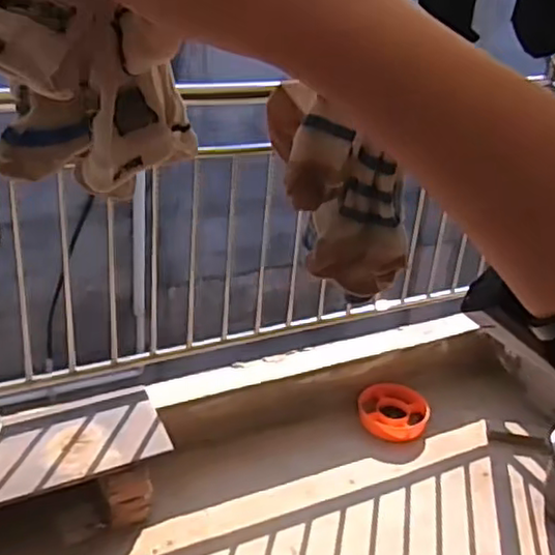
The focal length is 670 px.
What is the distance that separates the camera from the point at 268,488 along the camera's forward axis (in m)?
2.29

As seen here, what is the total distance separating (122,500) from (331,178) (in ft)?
6.48

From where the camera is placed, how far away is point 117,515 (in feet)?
6.87

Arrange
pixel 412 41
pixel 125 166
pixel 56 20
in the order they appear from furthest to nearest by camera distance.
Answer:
pixel 125 166 > pixel 56 20 > pixel 412 41

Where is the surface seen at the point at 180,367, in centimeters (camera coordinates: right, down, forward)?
(-31.1, 27.8, 223.8)

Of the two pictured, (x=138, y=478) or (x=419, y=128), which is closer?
(x=419, y=128)

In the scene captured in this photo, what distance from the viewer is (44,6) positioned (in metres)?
0.29

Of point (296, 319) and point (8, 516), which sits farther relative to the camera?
point (296, 319)

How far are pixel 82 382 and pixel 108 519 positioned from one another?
1.330 feet

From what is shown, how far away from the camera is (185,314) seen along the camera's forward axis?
87.65 inches

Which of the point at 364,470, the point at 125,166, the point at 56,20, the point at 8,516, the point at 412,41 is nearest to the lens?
the point at 412,41

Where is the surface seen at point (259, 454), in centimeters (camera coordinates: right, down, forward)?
(-5.7, 58.4, 235.3)

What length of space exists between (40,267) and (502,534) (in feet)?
5.26

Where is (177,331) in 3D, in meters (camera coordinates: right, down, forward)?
(-0.319, 0.163, 2.213)

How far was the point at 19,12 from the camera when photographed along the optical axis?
0.28 m

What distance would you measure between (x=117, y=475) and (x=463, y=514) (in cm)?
105.8

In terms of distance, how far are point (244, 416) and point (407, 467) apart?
0.57m

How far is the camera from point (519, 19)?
602mm

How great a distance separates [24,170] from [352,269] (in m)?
0.18

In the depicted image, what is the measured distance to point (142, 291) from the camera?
215.2 cm

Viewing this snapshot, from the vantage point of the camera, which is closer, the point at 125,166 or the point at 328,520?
the point at 125,166

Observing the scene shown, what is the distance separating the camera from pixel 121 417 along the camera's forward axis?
80.88 inches

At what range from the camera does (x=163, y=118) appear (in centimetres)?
36.1
